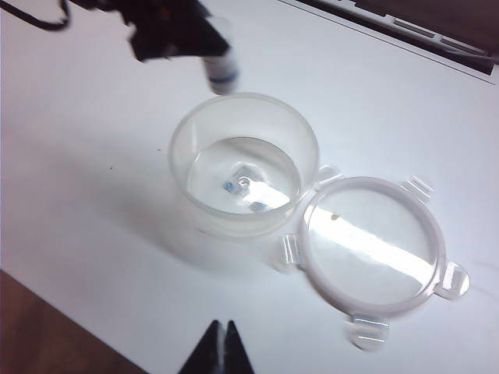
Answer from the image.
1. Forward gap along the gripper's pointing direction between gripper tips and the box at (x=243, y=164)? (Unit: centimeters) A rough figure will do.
33 cm
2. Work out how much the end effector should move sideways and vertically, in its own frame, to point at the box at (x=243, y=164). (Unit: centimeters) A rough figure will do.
left by 1 cm; down by 13 cm
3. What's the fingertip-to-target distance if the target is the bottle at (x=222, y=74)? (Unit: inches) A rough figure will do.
10 in
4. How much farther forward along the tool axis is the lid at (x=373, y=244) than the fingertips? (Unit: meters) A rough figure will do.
0.24 m
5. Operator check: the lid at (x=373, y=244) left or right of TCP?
right
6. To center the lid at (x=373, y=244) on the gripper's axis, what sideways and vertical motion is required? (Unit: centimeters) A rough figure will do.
right by 14 cm; down by 18 cm
